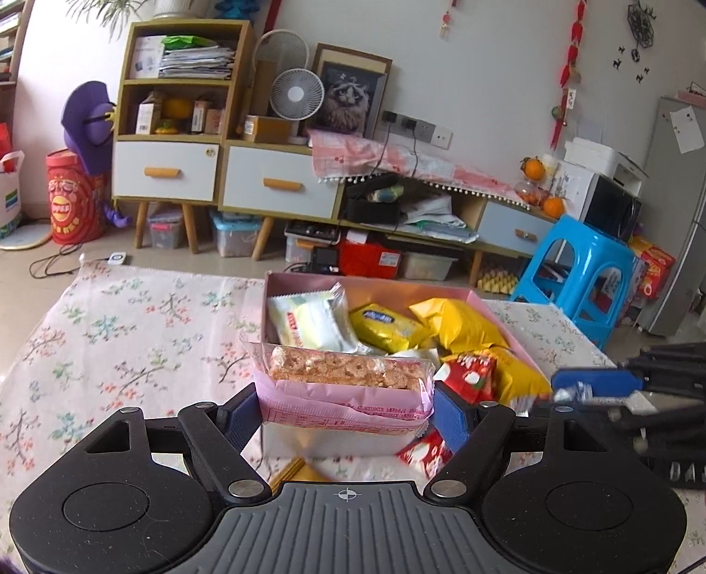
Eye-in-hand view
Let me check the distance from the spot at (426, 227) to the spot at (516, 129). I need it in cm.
73.2 cm
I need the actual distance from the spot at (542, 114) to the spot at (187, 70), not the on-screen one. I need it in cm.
150.6 cm
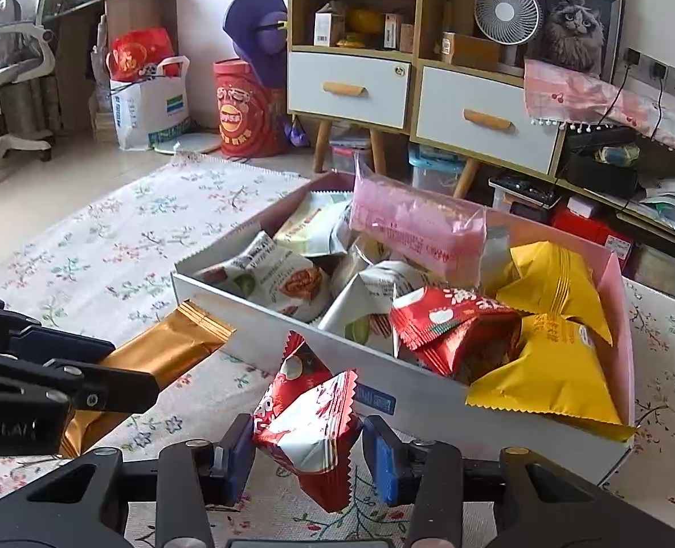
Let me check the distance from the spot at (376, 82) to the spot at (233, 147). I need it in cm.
60.9 cm
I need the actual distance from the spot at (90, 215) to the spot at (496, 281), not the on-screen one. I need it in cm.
39.4 cm
